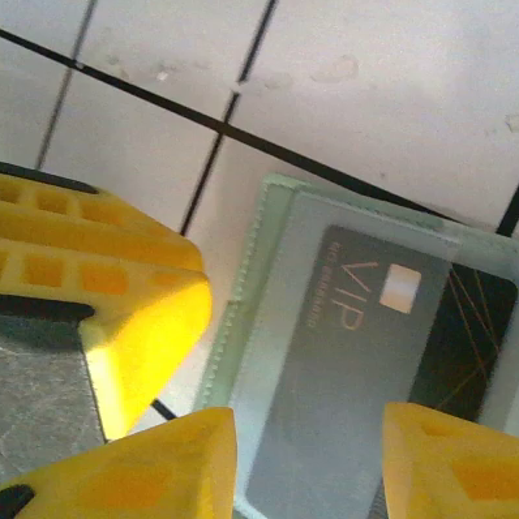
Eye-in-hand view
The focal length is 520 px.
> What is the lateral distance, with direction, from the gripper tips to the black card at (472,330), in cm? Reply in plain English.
With respect to the gripper tips, the lateral displacement of the black card at (472,330) is 3.9 centimeters right.
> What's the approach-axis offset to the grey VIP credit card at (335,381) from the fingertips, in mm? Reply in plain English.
Projected onto the approach axis, the distance from the fingertips to the grey VIP credit card at (335,381) comes to 39 millimeters.
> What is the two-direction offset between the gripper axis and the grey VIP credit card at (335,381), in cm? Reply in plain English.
Aligning the claw with the grey VIP credit card at (335,381) in the tool frame takes 0.8 centimeters right and 2.2 centimeters down.
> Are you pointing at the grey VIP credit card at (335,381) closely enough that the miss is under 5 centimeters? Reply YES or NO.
YES
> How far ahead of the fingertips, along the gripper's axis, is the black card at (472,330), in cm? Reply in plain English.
Along the gripper's pointing direction, the black card at (472,330) lies ahead of the fingertips by 3.0 centimeters.
